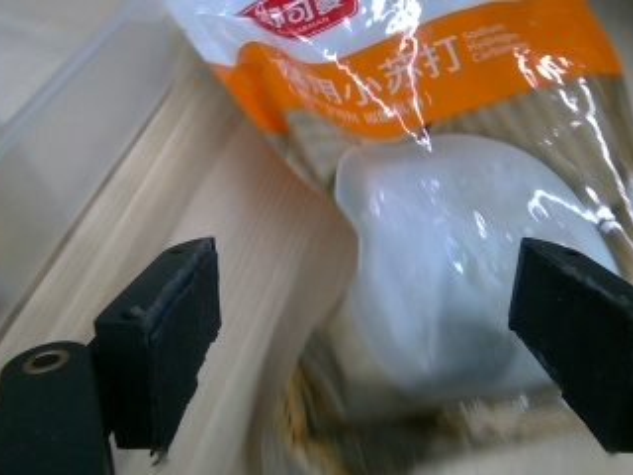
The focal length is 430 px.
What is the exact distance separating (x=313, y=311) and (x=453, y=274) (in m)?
0.050

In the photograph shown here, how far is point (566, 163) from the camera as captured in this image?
0.140 metres

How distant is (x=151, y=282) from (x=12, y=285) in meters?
0.073

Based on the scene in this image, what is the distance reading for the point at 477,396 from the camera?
103 millimetres

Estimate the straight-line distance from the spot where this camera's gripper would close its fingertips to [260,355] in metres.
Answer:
0.043

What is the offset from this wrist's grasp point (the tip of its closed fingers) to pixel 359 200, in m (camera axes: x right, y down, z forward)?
(-0.001, -0.017, 0.002)

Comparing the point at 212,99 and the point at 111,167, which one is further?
the point at 212,99

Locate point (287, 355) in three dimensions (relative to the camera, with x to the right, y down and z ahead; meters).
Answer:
(-0.009, 0.035, 0.130)

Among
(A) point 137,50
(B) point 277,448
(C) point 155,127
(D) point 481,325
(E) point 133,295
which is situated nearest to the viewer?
(E) point 133,295

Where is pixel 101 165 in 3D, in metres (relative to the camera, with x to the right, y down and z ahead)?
(-0.071, -0.024, 0.143)

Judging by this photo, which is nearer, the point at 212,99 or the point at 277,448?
the point at 277,448

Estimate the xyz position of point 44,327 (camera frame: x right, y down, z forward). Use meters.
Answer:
(-0.079, 0.026, 0.126)

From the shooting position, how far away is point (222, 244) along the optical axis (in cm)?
14.5

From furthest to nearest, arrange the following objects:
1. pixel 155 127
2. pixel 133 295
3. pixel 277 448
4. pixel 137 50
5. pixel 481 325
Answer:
pixel 155 127 > pixel 137 50 > pixel 277 448 > pixel 481 325 > pixel 133 295

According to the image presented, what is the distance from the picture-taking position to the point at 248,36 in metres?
0.150

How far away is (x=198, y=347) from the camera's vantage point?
0.082 meters

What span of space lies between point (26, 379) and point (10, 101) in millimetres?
151

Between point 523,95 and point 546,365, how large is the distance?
0.342ft

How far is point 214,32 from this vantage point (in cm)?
15.0

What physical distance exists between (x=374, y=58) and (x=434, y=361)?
106mm

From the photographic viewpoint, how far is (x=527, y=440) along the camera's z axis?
4.84 inches

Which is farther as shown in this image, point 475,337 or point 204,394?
point 204,394

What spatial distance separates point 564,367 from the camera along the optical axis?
0.077 meters

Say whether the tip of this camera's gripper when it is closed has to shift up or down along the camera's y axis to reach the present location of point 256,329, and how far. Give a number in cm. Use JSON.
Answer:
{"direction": "down", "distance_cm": 2.1}

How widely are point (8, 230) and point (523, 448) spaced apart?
5.95 inches

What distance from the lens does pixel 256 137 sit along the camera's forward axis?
0.169 meters

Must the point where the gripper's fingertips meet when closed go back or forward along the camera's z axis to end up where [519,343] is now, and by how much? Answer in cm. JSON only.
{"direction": "back", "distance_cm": 1.9}
